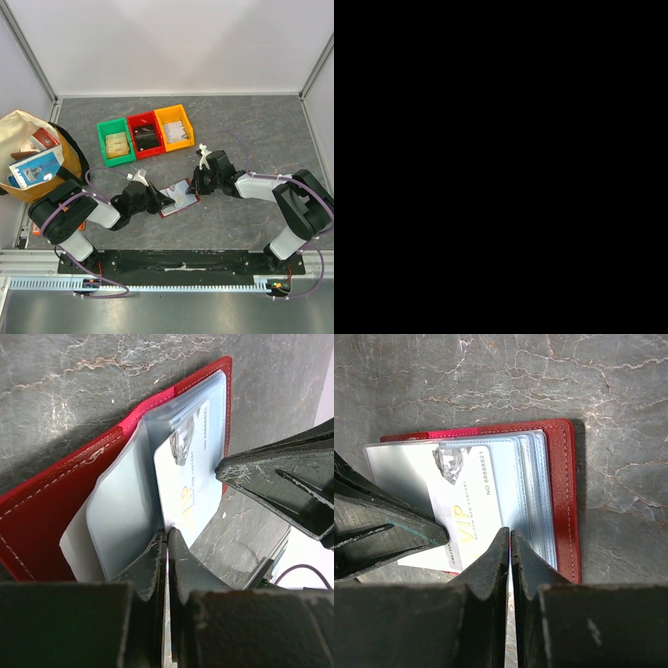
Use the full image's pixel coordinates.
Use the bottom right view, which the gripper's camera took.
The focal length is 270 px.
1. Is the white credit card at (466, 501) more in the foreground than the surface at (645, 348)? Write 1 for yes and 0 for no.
0
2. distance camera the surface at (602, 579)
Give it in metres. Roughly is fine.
about 0.14m
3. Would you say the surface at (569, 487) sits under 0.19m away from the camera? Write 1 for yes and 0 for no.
1
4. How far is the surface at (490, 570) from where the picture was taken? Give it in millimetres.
about 88mm
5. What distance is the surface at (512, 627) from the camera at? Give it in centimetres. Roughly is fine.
about 9cm
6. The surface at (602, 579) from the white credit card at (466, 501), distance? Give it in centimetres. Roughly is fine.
about 9cm
